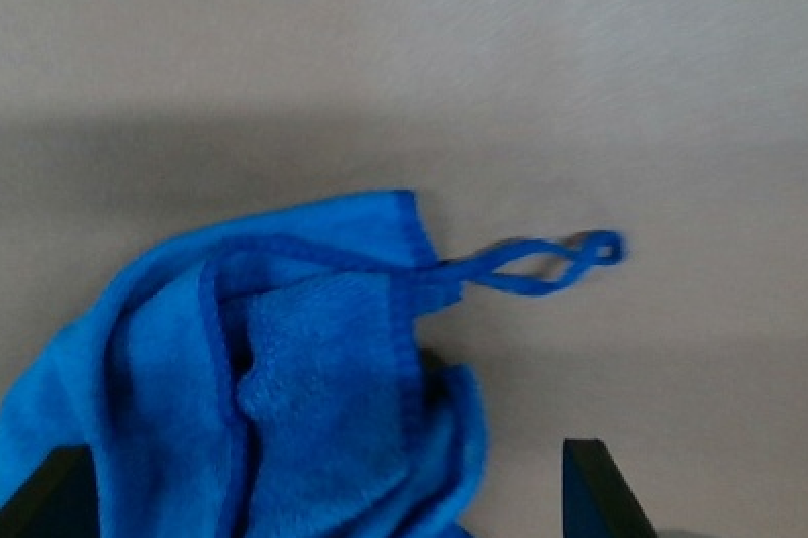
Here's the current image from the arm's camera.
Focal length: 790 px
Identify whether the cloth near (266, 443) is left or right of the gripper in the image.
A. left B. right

A. left

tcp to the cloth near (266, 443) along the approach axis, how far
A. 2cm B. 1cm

A. 2cm

